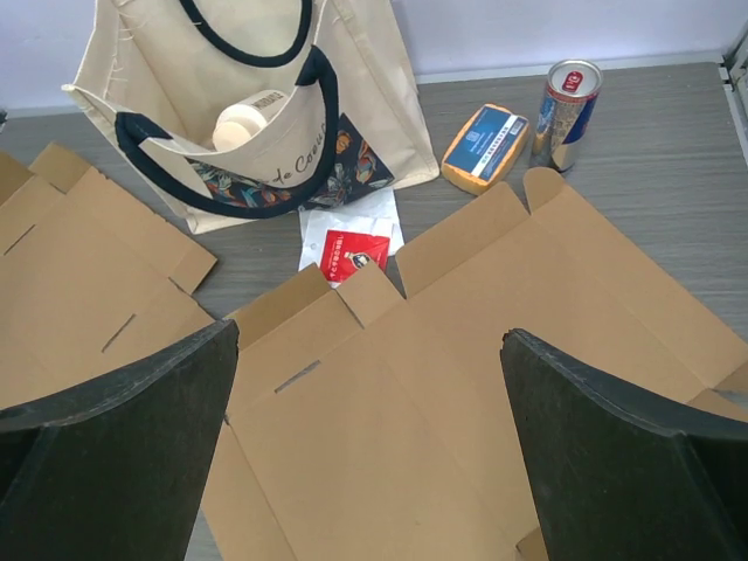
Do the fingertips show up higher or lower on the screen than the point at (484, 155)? lower
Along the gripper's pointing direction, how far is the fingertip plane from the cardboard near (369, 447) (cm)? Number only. 8.7
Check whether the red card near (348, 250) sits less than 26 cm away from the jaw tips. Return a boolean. false
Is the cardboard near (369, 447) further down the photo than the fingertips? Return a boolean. true
